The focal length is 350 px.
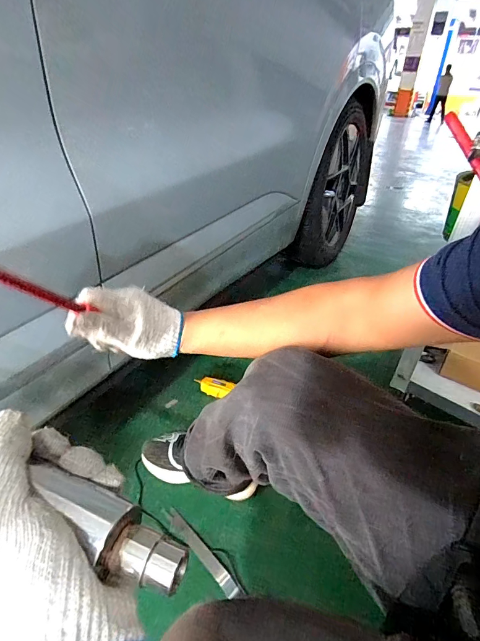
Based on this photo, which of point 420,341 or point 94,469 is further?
point 420,341

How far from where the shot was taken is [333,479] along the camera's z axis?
36.7cm

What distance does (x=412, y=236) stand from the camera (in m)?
2.06

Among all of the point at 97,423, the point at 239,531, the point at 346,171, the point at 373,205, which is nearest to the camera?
the point at 239,531

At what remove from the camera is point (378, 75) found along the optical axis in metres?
1.37

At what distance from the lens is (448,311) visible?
316 millimetres

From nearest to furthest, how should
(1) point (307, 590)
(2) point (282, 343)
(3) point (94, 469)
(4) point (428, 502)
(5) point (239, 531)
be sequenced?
(3) point (94, 469)
(4) point (428, 502)
(2) point (282, 343)
(1) point (307, 590)
(5) point (239, 531)

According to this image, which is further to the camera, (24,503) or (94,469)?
(94,469)

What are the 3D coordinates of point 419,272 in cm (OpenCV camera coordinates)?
(17.8, -4.8, 34.1)

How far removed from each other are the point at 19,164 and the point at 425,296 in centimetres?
60.0

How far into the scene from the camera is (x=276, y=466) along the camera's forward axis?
0.42 m

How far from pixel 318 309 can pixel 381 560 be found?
27.0 cm

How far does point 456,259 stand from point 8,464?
359mm

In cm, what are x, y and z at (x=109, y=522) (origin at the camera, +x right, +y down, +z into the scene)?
(-6.7, 10.4, 18.7)

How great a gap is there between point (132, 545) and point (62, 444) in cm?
7.5

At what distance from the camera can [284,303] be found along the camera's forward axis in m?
0.45

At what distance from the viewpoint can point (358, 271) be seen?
1690 millimetres

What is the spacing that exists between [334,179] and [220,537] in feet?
4.46

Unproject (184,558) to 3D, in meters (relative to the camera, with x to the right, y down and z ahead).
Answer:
(-0.028, 0.119, 0.182)

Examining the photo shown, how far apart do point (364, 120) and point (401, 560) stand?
1686mm

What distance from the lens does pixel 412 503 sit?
0.35 metres

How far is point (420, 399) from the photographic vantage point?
83.9 cm

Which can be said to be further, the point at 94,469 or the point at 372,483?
the point at 372,483
